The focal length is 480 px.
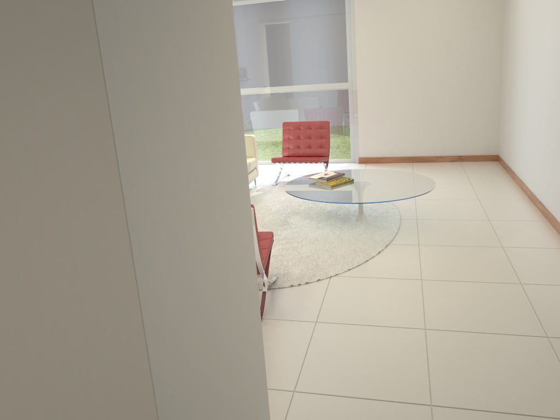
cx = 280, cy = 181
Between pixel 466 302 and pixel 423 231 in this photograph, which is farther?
pixel 423 231

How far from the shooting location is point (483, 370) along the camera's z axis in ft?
8.64

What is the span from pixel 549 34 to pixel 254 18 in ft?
14.3

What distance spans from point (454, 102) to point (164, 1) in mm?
6673

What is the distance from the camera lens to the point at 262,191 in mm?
6522

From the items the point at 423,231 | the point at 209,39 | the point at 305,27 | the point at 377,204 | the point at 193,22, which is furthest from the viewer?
the point at 305,27

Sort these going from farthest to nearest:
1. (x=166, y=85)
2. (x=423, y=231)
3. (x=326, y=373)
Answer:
1. (x=423, y=231)
2. (x=326, y=373)
3. (x=166, y=85)

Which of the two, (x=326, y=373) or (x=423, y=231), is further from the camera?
(x=423, y=231)

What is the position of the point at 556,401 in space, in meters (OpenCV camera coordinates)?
(1.35, 1.08, 2.37)

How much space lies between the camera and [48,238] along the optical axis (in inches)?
42.5

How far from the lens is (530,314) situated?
314cm

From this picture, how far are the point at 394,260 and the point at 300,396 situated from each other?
6.01 feet

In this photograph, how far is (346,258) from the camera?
4174mm

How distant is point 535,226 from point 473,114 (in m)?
2.93

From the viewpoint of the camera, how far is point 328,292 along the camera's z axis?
3.62 m

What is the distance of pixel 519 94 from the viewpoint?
19.3ft

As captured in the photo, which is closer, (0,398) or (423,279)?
(0,398)

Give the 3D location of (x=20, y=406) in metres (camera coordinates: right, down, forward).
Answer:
(-0.66, 0.58, 1.24)

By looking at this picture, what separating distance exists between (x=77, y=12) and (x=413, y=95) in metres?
6.86

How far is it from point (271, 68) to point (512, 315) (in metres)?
5.58

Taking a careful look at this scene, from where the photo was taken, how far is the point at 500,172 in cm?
659

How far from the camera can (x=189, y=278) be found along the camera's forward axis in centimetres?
131

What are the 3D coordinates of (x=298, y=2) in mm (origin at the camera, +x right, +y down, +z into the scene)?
(288, -2733, 7393)
